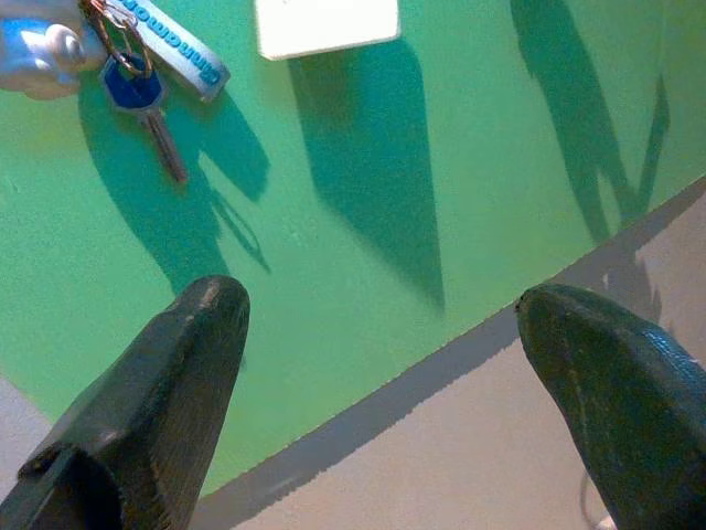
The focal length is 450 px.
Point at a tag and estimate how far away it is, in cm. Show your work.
Location: (182, 52)
Edge pixels: (156, 55), (182, 27)
Size in pixels = √((182 − 156)² + (55 − 27)²) = 38 px
True size ≈ 1.4 cm
Distance = focal length × true size ÷ size in pixels = 450 × 1.4 ÷ 38 = 16.6 cm
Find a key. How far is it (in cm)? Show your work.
Location: (136, 94)
Edge pixels: (126, 72), (186, 181)
Size in pixels = √((186 − 126)² + (181 − 72)²) = 124 px
True size ≈ 4.7 cm
Distance = focal length × true size ÷ size in pixels = 450 × 4.7 ÷ 124 = 17.1 cm
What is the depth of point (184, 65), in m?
0.159
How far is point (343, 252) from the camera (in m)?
0.244
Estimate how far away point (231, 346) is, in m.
0.090
